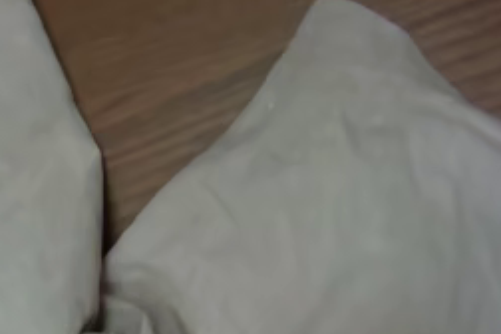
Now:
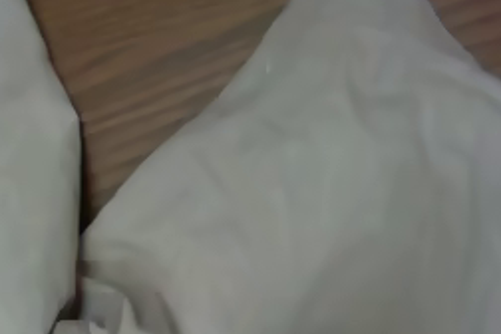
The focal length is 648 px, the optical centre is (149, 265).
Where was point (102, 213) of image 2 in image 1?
[122, 239]
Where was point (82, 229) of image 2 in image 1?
[104, 253]
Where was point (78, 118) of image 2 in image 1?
[100, 153]
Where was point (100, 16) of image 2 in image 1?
[119, 63]
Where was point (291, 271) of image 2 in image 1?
[295, 289]
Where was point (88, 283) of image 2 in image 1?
[110, 300]
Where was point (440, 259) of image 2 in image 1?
[433, 275]
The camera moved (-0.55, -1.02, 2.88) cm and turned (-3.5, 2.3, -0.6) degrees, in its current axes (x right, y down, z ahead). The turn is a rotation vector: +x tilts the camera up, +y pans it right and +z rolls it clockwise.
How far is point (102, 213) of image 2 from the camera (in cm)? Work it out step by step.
In image 1: (122, 239)
Lens distortion: small
Without the rotation = (122, 239) rotated by (3.5, -2.3, 0.6) degrees = (96, 199)
Disparity in y = 199 - 213 = -14 px
Pixels from centre = 199 - 265 = -66 px
Depth = (focal length · move down - pixels from centre · move ahead) / disparity = (648 · (-1.02) - (-66) · 2.88) / (-14) = (-660.96 - (-190.08)) / (-14) = -470.88 / (-14) = 33.6 cm
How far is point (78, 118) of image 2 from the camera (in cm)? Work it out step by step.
In image 1: (100, 153)
Lens distortion: small
Without the rotation = (100, 153) rotated by (3.5, -2.3, 0.6) degrees = (74, 111)
Disparity in y = 111 - 118 = -7 px, too small to triangulate
Depth by eye ≈ 33.3 cm
